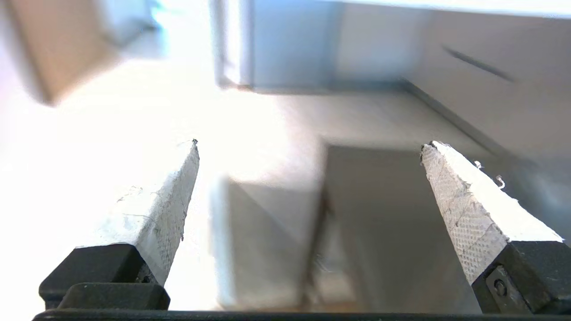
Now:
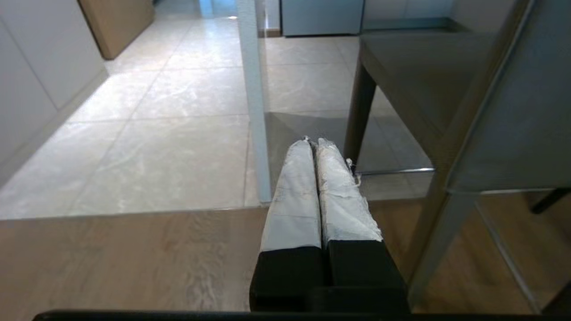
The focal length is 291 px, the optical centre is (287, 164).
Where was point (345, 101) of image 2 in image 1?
[314, 170]
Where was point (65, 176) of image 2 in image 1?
out of view
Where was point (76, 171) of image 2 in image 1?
out of view
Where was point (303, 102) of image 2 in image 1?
[270, 170]
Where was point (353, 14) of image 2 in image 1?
[321, 75]
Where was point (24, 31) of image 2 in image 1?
out of view
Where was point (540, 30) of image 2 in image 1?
out of view
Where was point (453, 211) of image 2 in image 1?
out of view
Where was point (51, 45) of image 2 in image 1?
out of view
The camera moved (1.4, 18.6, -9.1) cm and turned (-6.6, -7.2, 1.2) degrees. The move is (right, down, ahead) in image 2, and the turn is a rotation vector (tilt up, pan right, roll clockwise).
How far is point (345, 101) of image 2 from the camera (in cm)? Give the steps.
Same point in image 1: (314, 170)
Lens distortion: small
Corrected for the turn = (314, 170) rotated by (6.6, 7.2, -1.2) degrees = (352, 135)
Parallax in y = 135 - 101 = 34 px
Pixels from centre = 135 - 164 = -29 px
Depth = (focal length * move down - pixels from centre * move ahead) / parallax = (291 * 18.6 - (-29) * (-9.1)) / 34 = (5412.6 - 263.9) / 34 = 5148.7 / 34 = 151.4 cm
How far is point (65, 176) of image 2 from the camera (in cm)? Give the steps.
Same point in image 1: out of view, so can't triangulate
Depth: about 108.3 cm
